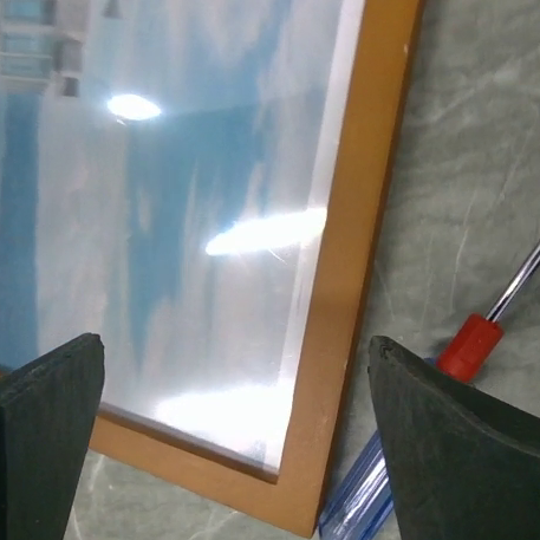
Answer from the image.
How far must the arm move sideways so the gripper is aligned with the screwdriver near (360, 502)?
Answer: Right: 5.1 cm
